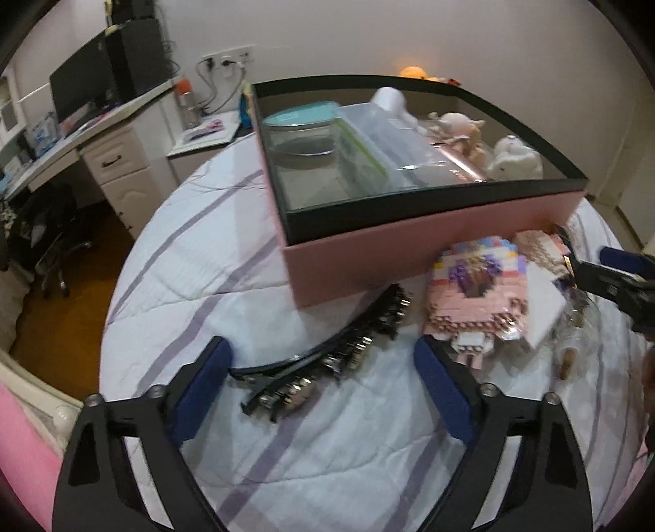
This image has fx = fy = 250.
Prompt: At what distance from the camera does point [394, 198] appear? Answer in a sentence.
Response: The camera is separated from point [394, 198] by 0.085 metres.

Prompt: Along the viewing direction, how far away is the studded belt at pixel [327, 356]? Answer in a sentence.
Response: Along the camera's viewing axis, the studded belt at pixel [327, 356] is 0.099 metres out.

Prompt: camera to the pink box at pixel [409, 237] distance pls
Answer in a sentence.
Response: The pink box at pixel [409, 237] appears at a camera distance of 0.102 metres.

